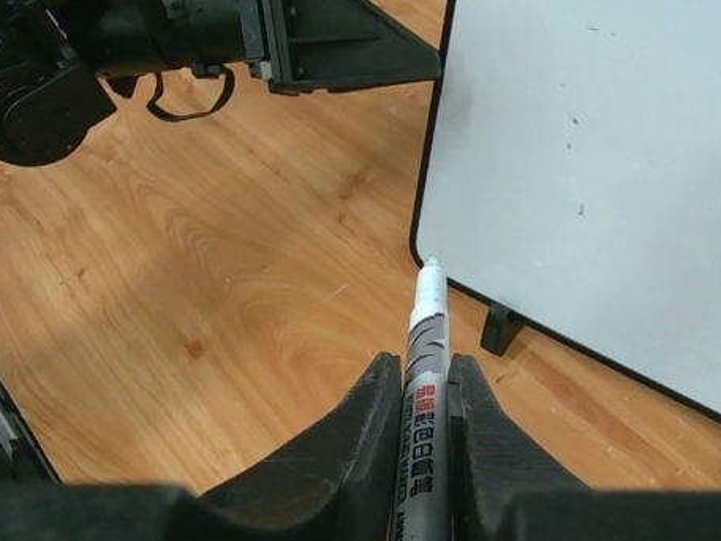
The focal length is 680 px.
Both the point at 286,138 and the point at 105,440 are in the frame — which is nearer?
the point at 105,440

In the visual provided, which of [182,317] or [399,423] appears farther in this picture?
[182,317]

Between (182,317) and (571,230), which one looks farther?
(182,317)

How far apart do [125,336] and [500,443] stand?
0.46m

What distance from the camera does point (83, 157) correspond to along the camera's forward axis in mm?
631

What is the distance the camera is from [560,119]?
0.35 meters

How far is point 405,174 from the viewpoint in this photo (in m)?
0.53

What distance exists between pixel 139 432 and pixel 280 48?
267 millimetres

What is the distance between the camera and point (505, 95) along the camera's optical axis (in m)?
0.37

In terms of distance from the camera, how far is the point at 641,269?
34.8 centimetres

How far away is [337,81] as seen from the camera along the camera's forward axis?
364 mm

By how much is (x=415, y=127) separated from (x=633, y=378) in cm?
27.5

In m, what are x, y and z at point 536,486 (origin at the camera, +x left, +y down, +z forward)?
(-0.021, 0.025, 0.077)

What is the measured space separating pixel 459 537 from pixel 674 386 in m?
0.31

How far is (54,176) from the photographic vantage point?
62.6cm

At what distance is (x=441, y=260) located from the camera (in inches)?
17.16

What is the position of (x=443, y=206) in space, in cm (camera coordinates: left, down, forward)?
(-5.3, -4.0, 42.1)

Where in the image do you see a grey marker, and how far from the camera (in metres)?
[422,445], 0.113 metres
